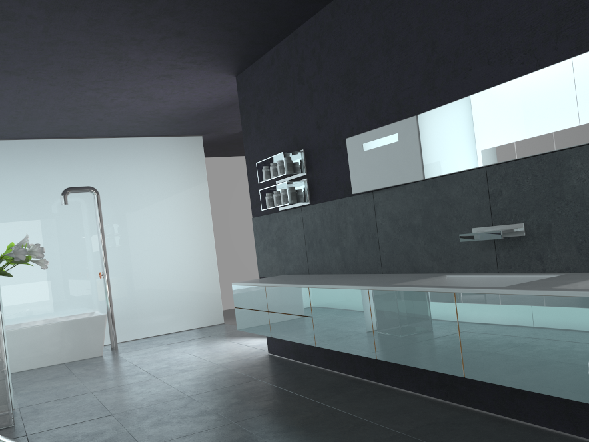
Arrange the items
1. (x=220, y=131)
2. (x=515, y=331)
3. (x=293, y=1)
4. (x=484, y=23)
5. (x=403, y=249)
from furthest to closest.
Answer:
(x=220, y=131) → (x=293, y=1) → (x=403, y=249) → (x=484, y=23) → (x=515, y=331)

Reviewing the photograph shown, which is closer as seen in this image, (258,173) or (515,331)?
(515,331)

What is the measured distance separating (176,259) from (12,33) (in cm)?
619

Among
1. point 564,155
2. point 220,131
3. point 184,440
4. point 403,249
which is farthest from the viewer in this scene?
point 220,131

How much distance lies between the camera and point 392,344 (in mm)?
4236

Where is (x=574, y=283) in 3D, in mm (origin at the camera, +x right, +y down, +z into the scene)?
(1531, 339, 3201)

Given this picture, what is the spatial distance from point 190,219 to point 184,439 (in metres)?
7.21

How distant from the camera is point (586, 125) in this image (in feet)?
11.6

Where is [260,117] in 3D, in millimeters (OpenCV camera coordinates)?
(-434, -1310, 7551)

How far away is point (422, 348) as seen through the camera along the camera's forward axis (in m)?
3.95

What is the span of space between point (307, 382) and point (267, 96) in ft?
11.3

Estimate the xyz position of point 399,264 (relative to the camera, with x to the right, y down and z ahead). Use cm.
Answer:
(94, 39, 526)

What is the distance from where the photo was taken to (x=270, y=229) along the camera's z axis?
754 cm

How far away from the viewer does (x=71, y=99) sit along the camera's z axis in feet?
27.2

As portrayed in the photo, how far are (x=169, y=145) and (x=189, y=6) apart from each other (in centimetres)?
613

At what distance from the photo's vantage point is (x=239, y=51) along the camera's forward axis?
7047mm

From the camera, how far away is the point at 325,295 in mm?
5023

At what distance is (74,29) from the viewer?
584cm

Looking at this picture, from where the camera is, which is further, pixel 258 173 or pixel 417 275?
pixel 258 173

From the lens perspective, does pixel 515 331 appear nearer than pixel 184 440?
Yes

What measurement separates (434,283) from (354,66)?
230 cm

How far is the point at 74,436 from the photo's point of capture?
5214mm

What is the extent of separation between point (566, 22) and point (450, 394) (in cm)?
294
